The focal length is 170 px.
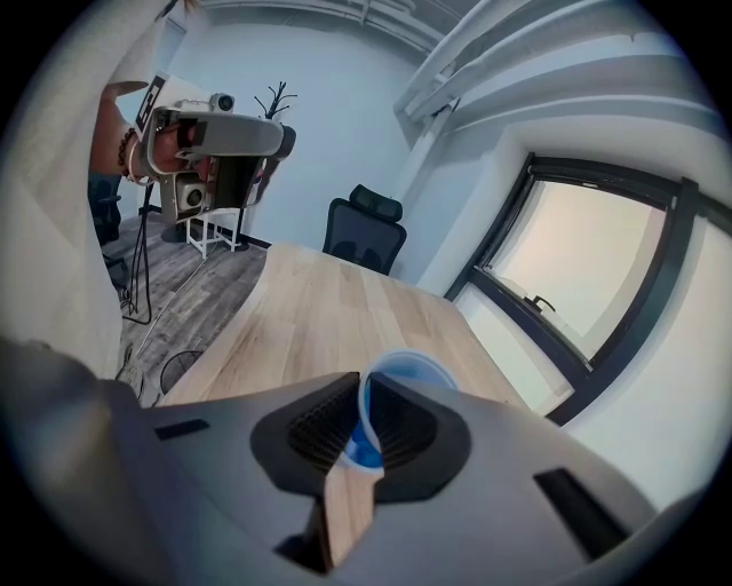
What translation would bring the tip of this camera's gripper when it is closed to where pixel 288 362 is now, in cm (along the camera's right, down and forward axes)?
(-10.2, 5.3, 11.4)

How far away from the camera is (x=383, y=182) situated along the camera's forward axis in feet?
5.584

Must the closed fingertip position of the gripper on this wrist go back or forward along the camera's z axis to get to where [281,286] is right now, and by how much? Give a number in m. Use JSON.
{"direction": "forward", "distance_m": 0.246}

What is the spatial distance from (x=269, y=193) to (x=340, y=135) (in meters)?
0.953

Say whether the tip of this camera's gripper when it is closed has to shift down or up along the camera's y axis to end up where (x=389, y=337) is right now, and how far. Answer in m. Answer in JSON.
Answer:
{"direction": "down", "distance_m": 0.058}

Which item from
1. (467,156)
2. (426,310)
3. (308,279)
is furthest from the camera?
(467,156)

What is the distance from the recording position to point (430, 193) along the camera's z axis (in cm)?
126.8

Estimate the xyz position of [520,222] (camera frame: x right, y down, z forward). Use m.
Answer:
(0.939, -0.390, 0.799)

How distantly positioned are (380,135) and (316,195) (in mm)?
920

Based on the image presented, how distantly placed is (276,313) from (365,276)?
1.177 ft

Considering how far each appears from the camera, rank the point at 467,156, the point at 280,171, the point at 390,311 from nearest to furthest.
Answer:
1. the point at 390,311
2. the point at 467,156
3. the point at 280,171

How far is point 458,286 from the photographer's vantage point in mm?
1090

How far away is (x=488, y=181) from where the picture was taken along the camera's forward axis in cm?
76.7

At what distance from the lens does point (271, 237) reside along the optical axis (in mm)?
1850

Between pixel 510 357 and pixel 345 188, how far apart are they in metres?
1.966

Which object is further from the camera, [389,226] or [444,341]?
[389,226]

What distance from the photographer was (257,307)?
0.901ft

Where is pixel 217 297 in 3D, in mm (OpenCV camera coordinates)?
(-1094, 74, 1045)

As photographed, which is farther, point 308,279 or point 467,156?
point 467,156

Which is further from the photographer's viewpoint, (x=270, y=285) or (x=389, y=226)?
(x=389, y=226)

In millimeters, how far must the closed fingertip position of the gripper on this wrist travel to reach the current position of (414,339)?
331

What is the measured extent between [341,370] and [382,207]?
1.041 m

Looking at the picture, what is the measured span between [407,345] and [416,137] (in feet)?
6.895

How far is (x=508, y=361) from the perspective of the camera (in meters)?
0.676

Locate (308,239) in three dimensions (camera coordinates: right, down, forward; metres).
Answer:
(-0.680, -0.558, 1.939)

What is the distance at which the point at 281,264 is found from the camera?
0.427 meters

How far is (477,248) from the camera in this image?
98.1 centimetres
